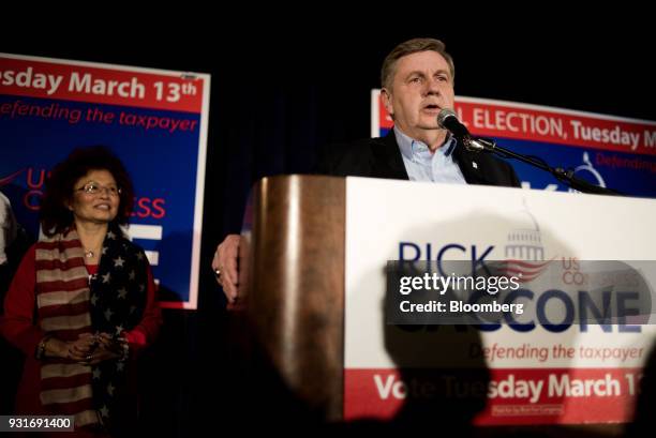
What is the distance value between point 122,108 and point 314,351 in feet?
7.11

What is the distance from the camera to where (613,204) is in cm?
82

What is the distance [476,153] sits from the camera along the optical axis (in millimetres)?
1623

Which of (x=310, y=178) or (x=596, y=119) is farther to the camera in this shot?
(x=596, y=119)

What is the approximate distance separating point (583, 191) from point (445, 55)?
852 mm

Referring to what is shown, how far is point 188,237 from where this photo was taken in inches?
92.2

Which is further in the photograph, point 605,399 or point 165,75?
point 165,75

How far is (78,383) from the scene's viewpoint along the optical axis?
6.38ft

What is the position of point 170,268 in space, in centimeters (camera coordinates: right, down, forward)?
(-74, 23, 230)

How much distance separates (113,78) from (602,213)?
2.38 metres

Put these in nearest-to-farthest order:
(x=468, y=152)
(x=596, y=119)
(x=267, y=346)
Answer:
(x=267, y=346) < (x=468, y=152) < (x=596, y=119)

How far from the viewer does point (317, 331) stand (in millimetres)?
694

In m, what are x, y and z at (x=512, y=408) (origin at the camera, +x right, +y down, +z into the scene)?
(0.27, 0.28, 0.73)

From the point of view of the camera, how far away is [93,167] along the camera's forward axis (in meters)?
2.29

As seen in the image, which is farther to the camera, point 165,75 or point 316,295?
point 165,75

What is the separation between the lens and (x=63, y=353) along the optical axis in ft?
6.27

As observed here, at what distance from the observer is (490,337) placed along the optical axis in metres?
0.73

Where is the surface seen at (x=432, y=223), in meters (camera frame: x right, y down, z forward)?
(0.16, 0.01, 0.74)

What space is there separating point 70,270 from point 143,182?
534 mm

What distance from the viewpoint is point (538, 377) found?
29.3 inches

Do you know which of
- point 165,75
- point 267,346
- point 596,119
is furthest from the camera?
point 596,119

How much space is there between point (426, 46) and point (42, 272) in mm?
1776

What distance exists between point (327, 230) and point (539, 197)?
1.14 feet
